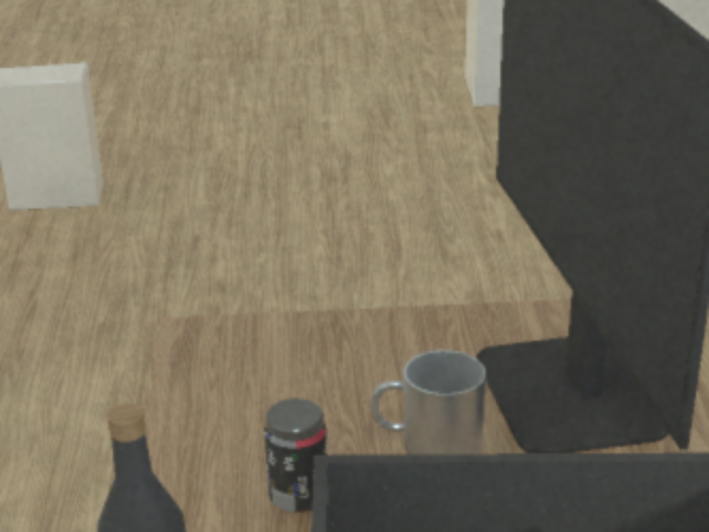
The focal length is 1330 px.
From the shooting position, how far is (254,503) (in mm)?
1428

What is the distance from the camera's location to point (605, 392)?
62.37 inches

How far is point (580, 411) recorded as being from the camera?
5.091ft

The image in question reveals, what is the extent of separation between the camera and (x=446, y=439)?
1.46m

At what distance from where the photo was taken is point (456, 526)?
116.6cm

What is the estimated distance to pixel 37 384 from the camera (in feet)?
8.93

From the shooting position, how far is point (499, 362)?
1643 millimetres

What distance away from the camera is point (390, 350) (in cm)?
169.2
